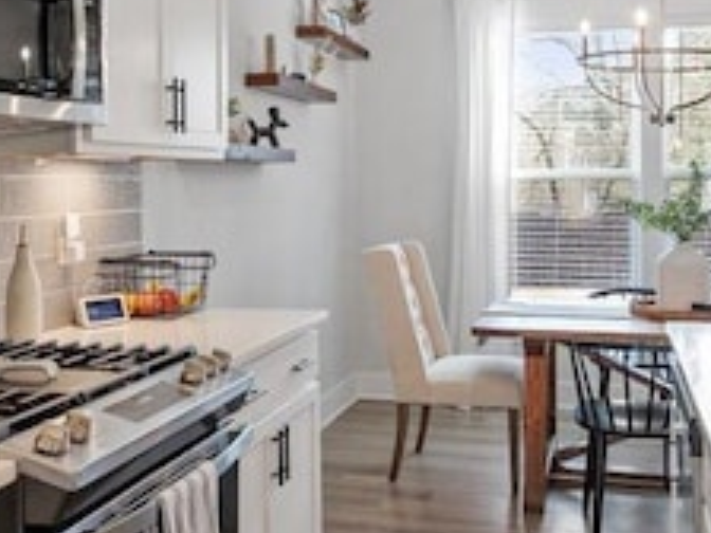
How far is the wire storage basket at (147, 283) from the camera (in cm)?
308.7
